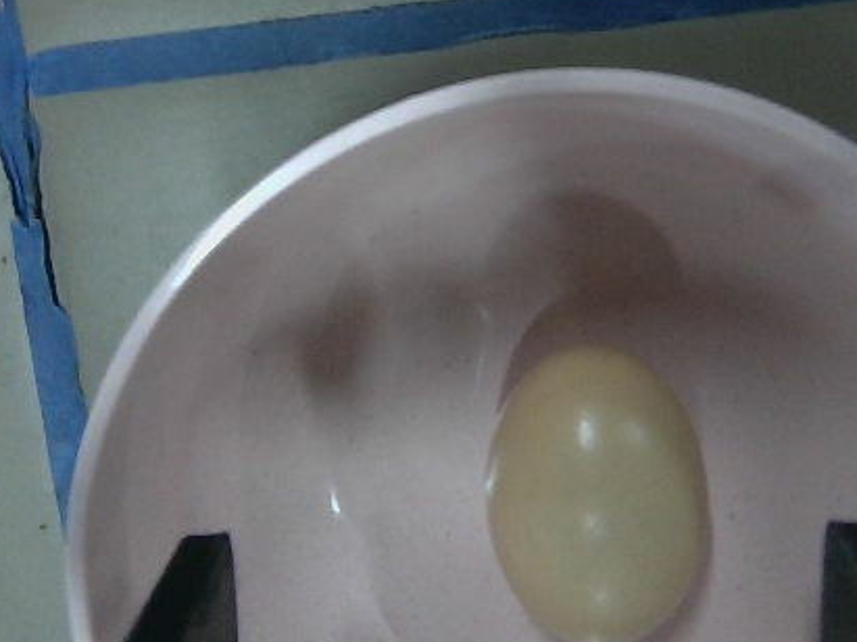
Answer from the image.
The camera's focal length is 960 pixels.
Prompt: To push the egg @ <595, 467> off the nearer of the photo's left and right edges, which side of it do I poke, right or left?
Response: left

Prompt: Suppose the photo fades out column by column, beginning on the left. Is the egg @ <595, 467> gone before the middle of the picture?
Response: no

